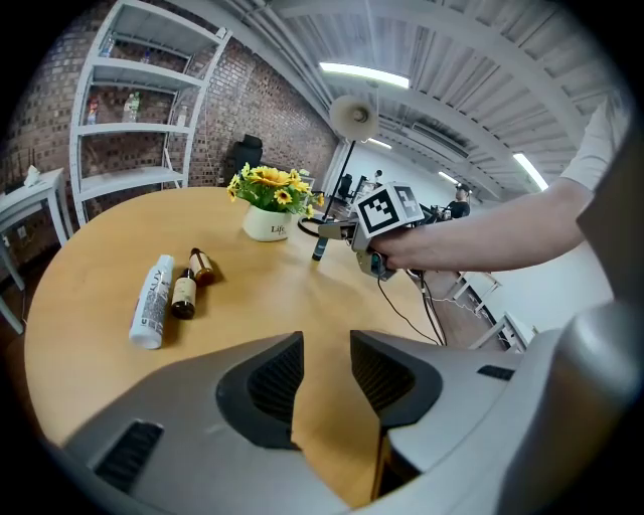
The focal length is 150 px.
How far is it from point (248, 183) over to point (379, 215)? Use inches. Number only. 11.4
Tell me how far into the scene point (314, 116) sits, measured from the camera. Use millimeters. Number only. 3084
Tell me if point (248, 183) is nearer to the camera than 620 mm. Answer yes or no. yes
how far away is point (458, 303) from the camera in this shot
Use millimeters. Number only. 2372
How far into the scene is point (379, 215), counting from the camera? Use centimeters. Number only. 21.2
